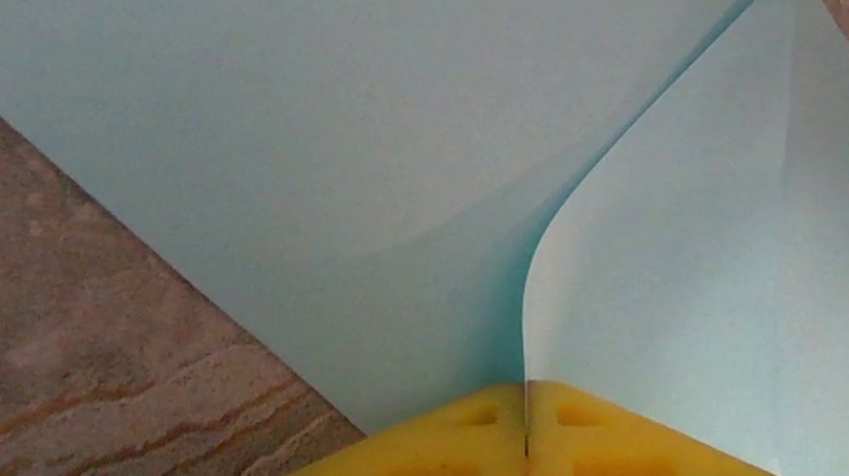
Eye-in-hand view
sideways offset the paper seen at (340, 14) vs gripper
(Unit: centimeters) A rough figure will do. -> 2 cm to the left
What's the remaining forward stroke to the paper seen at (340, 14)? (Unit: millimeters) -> 12 mm
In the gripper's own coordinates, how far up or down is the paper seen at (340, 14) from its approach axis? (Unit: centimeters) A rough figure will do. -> 5 cm up
